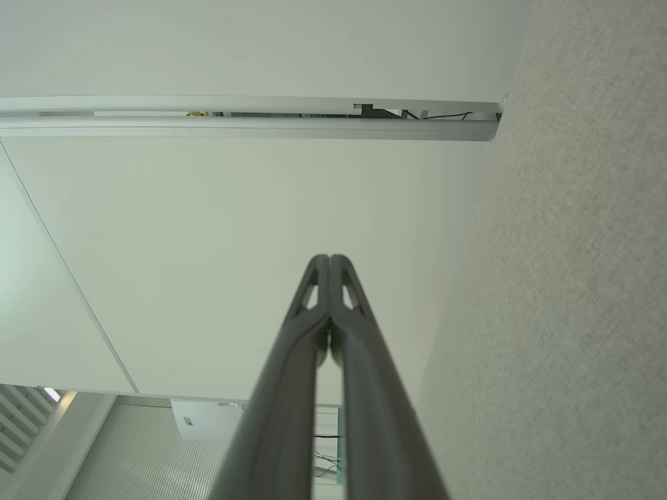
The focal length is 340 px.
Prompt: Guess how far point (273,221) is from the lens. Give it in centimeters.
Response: approximately 78.4 centimeters

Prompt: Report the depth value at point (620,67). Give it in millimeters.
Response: approximately 171 millimeters

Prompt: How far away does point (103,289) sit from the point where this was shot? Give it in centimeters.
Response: approximately 95.6 centimeters

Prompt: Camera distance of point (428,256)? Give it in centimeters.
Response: approximately 81.0 centimeters

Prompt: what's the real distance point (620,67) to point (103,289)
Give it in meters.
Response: approximately 1.141 meters

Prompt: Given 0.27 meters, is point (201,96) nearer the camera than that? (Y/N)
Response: N

